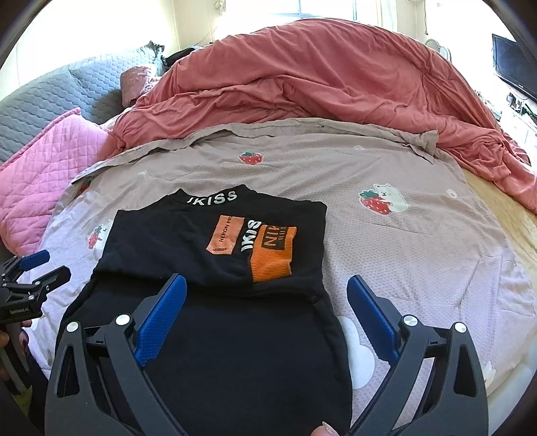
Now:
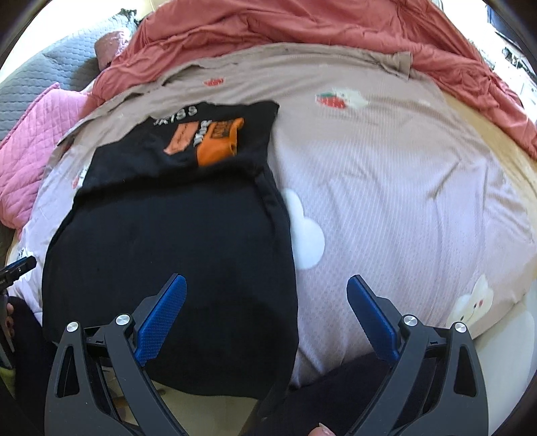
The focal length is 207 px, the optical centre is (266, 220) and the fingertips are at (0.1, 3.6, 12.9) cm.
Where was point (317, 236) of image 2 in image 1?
[369, 359]
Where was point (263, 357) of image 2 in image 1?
out of view
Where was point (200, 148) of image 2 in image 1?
[252, 258]
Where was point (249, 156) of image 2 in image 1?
[308, 279]
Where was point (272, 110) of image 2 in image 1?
[322, 216]
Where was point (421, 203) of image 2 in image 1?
[449, 314]
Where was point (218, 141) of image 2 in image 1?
[272, 254]
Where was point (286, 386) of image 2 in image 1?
out of view
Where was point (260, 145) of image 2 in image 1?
[318, 265]
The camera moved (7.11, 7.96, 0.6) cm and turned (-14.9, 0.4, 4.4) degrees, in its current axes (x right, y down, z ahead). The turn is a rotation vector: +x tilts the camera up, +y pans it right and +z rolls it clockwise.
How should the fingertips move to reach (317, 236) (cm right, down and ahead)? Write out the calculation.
Match in image 1: (369, 359)
Lens distortion: too large to triangulate
Estimated depth ~ 18.9 cm
Right of the camera = (x - centre x) * depth / focal length = (317 - 266) * 18.9 / 207 = 4.7 cm
Down from the camera = (y - centre y) * depth / focal length = (236 - 220) * 18.9 / 207 = 1.5 cm
Offset = (right, down, depth) - fingertips = (4.7, 1.5, 18.9) - (0.1, 3.6, 12.9) = (4.6, -2.1, 6.0) cm
If I closed now, would that point be between the fingertips? no
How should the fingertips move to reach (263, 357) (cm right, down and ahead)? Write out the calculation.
Match in image 1: out of view, so can't triangulate
Estimated depth ~ 14.3 cm
Right of the camera ~ -0.2 cm
Down from the camera ~ 11.3 cm
Offset = (right, down, depth) - fingertips = (-0.2, 11.3, 14.3) - (0.1, 3.6, 12.9) = (-0.3, 7.7, 1.4) cm
If I closed now, would that point be between the fingertips? no
